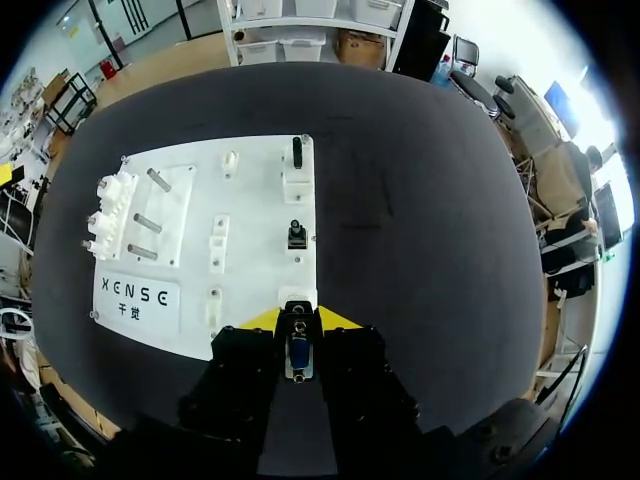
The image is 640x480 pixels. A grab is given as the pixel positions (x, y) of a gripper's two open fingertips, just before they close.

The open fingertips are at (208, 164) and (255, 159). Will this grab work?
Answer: Yes

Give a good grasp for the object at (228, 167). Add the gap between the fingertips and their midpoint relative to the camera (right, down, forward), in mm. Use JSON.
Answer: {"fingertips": [[216, 165], [245, 163]], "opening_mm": 36, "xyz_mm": [-87, -79, 219]}

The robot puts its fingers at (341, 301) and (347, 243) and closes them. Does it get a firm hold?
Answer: No

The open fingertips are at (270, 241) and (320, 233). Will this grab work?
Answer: Yes

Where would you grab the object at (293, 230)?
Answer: [[276, 240], [318, 241]]

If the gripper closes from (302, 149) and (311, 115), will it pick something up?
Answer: No

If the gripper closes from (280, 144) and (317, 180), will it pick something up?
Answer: Yes

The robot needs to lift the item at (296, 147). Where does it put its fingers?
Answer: [[272, 163], [319, 170]]

